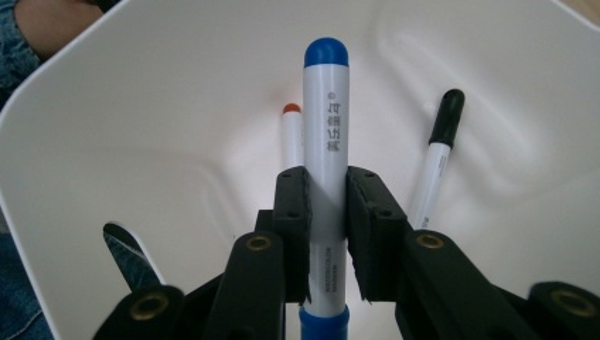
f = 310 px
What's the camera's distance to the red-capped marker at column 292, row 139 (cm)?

About 24.5cm.

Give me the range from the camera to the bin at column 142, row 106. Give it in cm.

About 16.9cm.

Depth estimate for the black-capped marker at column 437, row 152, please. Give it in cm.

About 21.7cm.

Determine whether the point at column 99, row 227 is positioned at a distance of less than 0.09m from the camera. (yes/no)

No.

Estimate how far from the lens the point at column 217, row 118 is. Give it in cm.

About 21.7cm.

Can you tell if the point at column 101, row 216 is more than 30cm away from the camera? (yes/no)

No.

